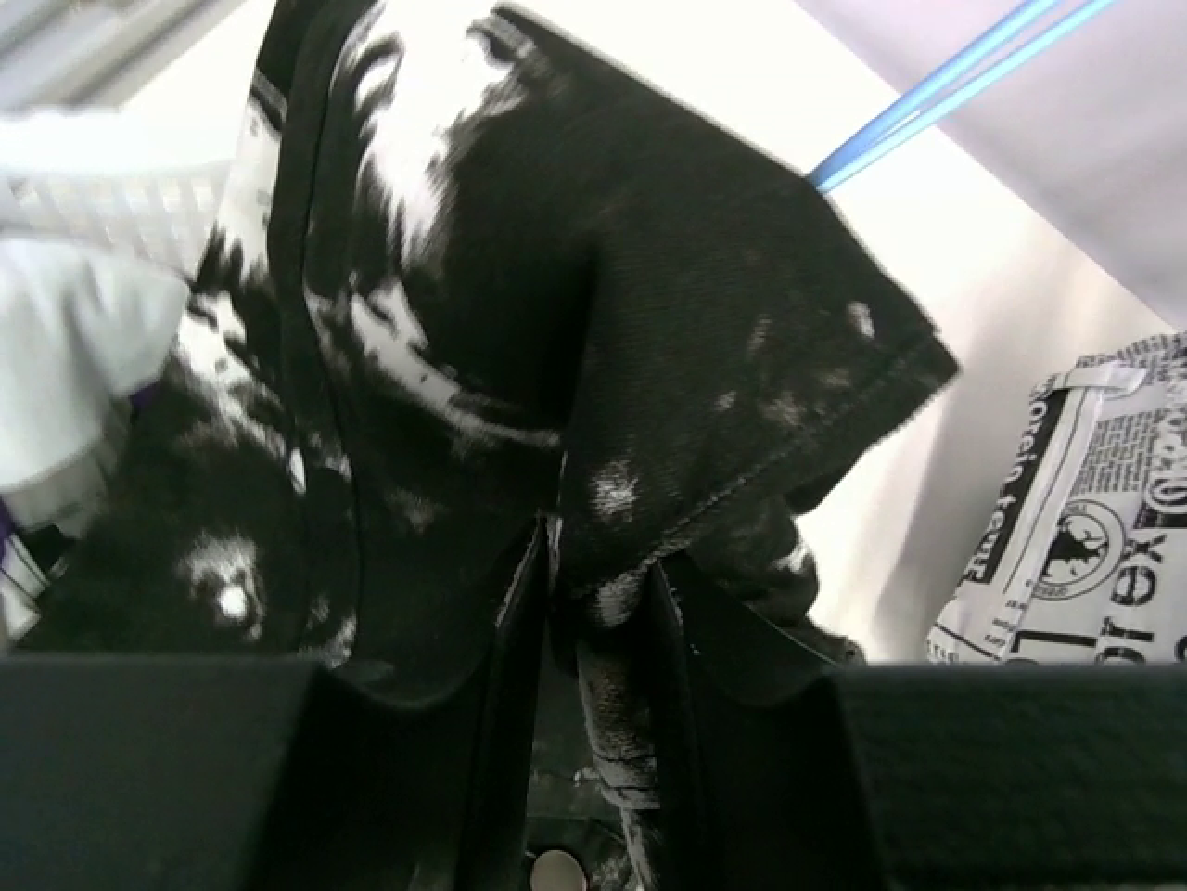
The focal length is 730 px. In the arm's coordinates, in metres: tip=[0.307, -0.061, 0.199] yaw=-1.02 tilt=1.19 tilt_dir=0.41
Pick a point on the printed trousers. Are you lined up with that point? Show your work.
Printed trousers: pixel (1085, 539)
Spot straight below the gripper: (590, 537)
Gap right in the image ≈ 0.247 m
Gap up in the image ≈ 0.023 m
Image right, in the arm's axes = (cos(yaw), sin(yaw)) = (cos(-1.02), sin(-1.02)) = (0.523, -0.852)
Image up, in the arm's axes = (-sin(yaw), cos(yaw)) = (0.852, 0.523)
Move = gap right · image right + gap up · image up = 0.247 · (0.523, -0.852) + 0.023 · (0.852, 0.523) = (0.149, -0.198) m
Goal = tip + move = (0.307, -0.061) + (0.149, -0.198) = (0.456, -0.259) m
Distance to move = √(0.149² + (-0.198)²) = 0.248 m
Lined up (within 0.02 m)? 0.248 ≥ 0.02, so no
